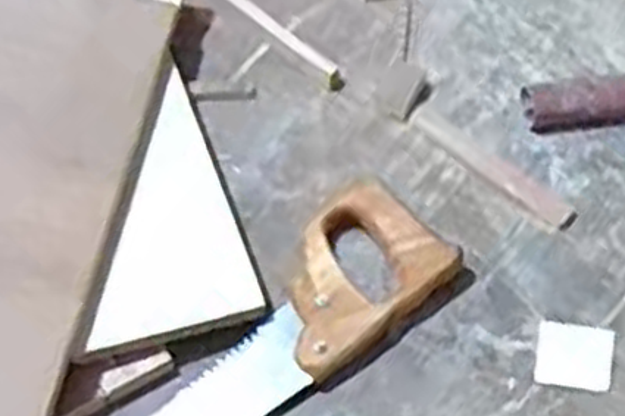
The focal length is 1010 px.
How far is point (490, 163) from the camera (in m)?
0.77
